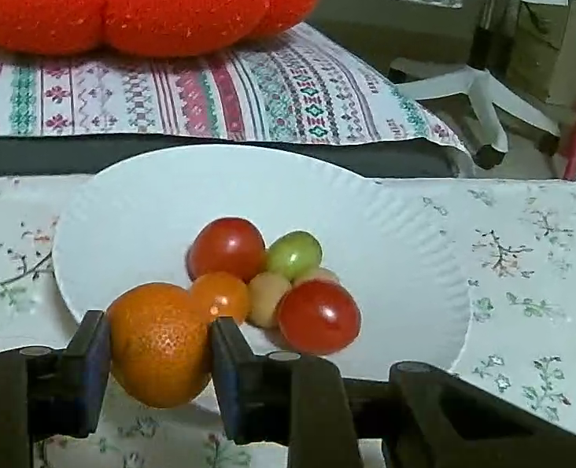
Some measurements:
1. Where in the image do you see a small orange, and how far from the camera (in cm)?
(160, 345), 14 centimeters
2. At what distance from the camera does the spot at (411, 90) appear? Roughly is fine.
roughly 145 centimeters
3. Does this frame include the white paper plate? (Y/N)
Y
